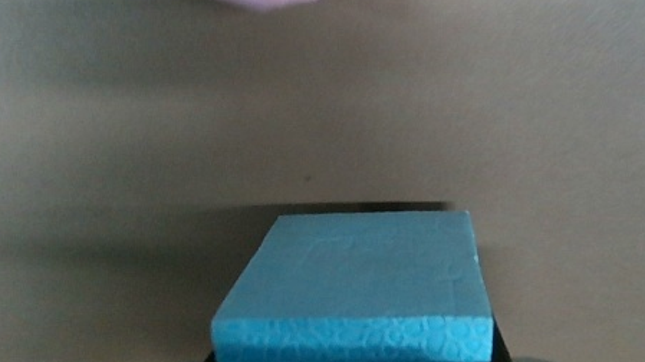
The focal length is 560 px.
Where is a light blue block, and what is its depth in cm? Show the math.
Pixel: (354, 326)
Endpoints: (213, 338), (492, 338)
Size in pixels = 492 − 213 = 279 px
Real size ≈ 5.8 cm
Depth = focal length × real size / size in pixels = 560 × 5.8 / 279 = 11.6 cm
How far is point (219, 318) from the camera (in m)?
0.12
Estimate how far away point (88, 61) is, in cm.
17.7
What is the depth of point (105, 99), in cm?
18.0
